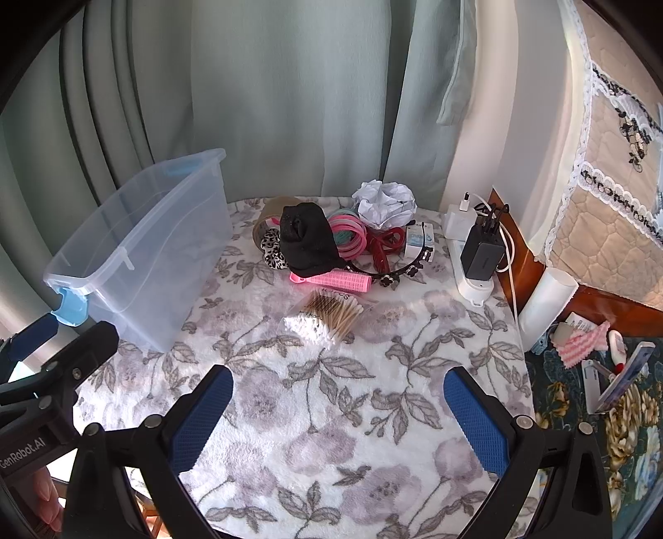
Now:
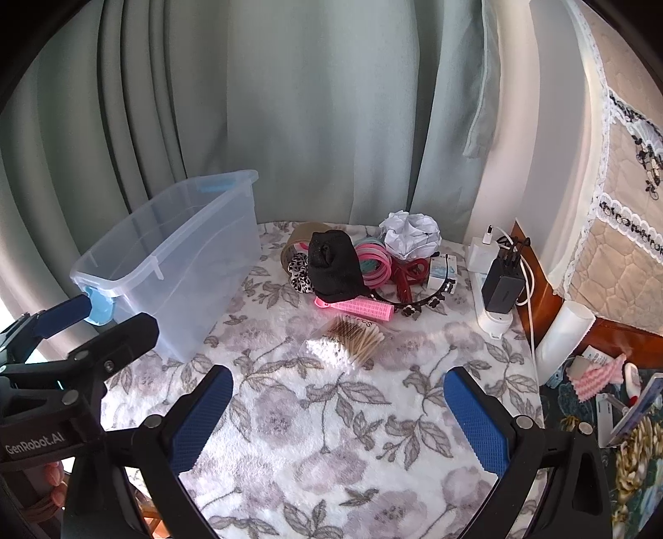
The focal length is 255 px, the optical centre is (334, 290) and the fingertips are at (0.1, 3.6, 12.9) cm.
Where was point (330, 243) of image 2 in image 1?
[301, 216]
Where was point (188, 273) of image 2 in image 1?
[159, 260]
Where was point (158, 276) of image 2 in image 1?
[128, 267]
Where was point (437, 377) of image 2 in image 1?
[420, 347]
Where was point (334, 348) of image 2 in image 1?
[313, 324]
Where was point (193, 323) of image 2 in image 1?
[169, 310]
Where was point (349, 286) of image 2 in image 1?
[323, 259]
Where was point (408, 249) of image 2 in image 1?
[382, 218]
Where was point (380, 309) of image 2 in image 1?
[357, 281]
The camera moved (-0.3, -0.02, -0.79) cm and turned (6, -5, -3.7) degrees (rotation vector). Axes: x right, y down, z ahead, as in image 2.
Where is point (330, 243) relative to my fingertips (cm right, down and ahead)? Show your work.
Same point in image 1: (301, 216)
Lens distortion: small
With the camera's turn undone = (301, 216) rotated by (-6, 5, 3.7) degrees = (328, 243)
Shift in x = 328 - 330 = -2 px, too small to triangulate
Depth ≈ 30.2 cm
Right of the camera = (x - centre x) × depth / focal length = (330 - 334) × 30.2 / 255 = -0.5 cm
Down from the camera = (y - centre y) × depth / focal length = (243 - 290) × 30.2 / 255 = -5.6 cm
From the fingertips = (right, down, depth) - fingertips = (-0.5, -5.6, 30.2) - (0.1, 3.6, 12.9) = (-0.6, -9.2, 17.3) cm
Between the fingers? no
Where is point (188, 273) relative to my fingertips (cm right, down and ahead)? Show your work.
Same point in image 1: (159, 260)
Lens distortion: too large to triangulate
Depth ≈ 26.6 cm
Right of the camera ≈ -17.3 cm
Down from the camera ≈ -2.0 cm
From the fingertips = (right, down, depth) - fingertips = (-17.3, -2.0, 26.6) - (0.1, 3.6, 12.9) = (-17.4, -5.6, 13.7) cm
Between the fingers? no
